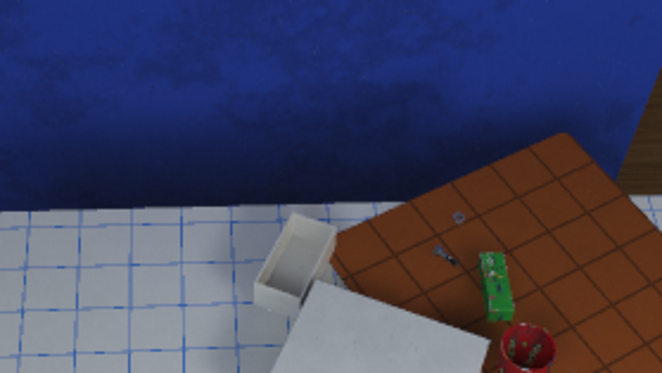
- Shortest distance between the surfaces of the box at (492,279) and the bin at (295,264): 13.4 centimetres
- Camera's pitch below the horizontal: 50 degrees
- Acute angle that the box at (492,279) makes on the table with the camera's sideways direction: 86 degrees
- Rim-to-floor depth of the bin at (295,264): 3.0 centimetres
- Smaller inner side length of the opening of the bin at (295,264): 4.0 centimetres
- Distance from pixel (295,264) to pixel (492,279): 18.0 centimetres
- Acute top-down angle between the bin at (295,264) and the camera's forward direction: 17 degrees
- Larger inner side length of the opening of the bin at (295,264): 8.3 centimetres
